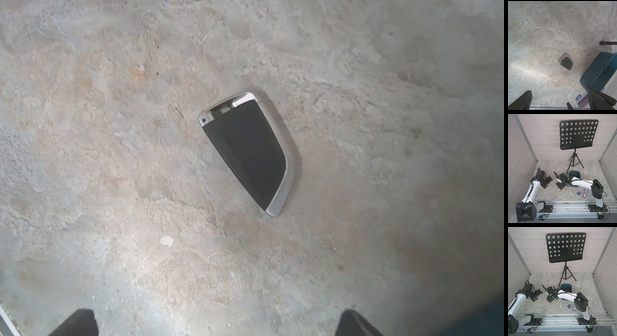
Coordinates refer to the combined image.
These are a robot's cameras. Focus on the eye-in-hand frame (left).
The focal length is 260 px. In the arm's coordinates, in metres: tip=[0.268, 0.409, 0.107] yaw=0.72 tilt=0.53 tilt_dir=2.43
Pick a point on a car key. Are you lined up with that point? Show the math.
Car key: pixel (249, 153)
Going straight down, the gripper lands at: (226, 252)
Offset right in the picture ≈ 0.014 m
Offset up in the picture ≈ 0.062 m
Picture right, in the arm's axes = (cos(yaw), sin(yaw)) = (cos(0.72), sin(0.72)) = (0.752, 0.659)
Picture up, in the arm's axes = (-sin(yaw), cos(yaw)) = (-0.659, 0.752)
Move = offset right · picture right + offset up · picture up = 0.014 · (0.752, 0.659) + 0.062 · (-0.659, 0.752) = (-0.030, 0.056) m
Target = tip + move = (0.268, 0.409) + (-0.030, 0.056) = (0.238, 0.465) m
Distance to move = √((-0.030)² + 0.056²) = 0.064 m
Lined up (within 0.02 m)? 0.064 ≥ 0.02, so no
